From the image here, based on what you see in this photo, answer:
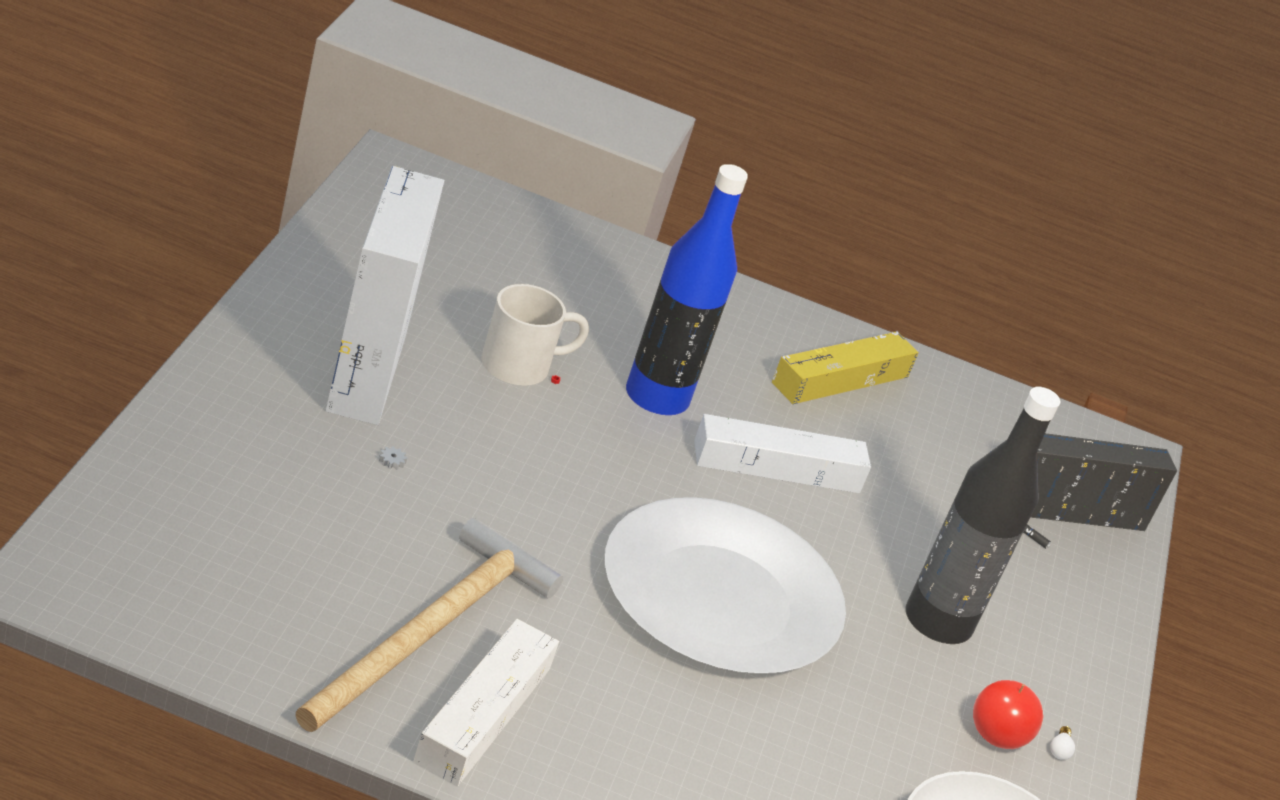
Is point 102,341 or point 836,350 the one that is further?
point 102,341

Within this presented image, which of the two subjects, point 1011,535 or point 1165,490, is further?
point 1165,490

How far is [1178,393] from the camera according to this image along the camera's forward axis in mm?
4425

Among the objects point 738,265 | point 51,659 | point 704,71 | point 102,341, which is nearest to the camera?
point 51,659

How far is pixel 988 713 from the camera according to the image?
2.121 meters

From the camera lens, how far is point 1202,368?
452.6 cm

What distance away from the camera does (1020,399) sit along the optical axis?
2.650m

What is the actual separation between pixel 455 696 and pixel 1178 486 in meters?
2.510

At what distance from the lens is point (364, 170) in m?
2.665

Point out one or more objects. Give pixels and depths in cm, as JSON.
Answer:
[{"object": "box", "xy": [1101, 482], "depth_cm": 244.4}]

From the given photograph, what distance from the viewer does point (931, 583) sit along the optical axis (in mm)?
2228

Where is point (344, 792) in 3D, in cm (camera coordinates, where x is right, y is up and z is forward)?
(-41.1, -54.6, 303.1)

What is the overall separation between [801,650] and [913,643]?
0.471 feet

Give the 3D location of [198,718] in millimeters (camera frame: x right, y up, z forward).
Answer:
(-392, -283, 1937)

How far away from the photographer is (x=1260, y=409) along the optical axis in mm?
4460

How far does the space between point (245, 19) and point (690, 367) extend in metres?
2.510

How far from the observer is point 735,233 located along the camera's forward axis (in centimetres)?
446.0

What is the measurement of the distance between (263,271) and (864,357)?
0.702m
